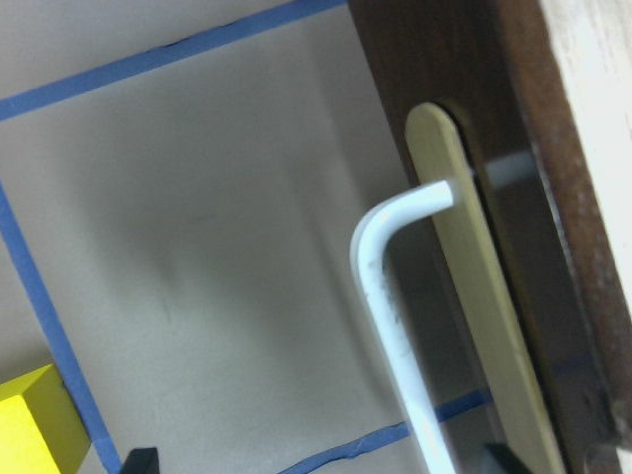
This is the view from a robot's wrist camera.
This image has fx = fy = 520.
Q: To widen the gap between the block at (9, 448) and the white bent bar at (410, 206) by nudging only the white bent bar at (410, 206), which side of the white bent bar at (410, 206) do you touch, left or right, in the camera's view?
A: Left
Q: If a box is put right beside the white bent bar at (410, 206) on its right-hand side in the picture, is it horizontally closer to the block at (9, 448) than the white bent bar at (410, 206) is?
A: No
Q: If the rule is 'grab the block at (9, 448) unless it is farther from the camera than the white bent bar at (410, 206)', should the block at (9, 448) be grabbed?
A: No
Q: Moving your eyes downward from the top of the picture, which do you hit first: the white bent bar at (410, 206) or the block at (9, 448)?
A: The white bent bar
